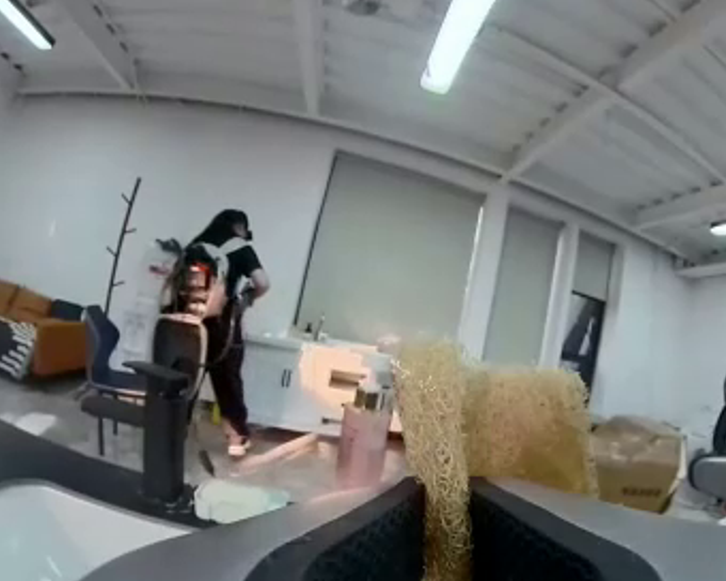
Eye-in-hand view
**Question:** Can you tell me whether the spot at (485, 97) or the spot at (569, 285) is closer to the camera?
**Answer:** spot at (485, 97)

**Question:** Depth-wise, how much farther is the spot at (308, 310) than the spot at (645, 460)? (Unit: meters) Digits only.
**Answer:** 1.50

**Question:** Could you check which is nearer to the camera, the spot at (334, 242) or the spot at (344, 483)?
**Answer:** spot at (344, 483)

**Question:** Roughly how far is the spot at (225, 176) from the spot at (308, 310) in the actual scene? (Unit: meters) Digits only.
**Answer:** 1.45

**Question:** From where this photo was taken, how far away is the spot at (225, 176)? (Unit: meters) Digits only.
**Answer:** 2.93

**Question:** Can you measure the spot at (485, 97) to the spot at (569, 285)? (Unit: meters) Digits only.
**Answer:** 2.13

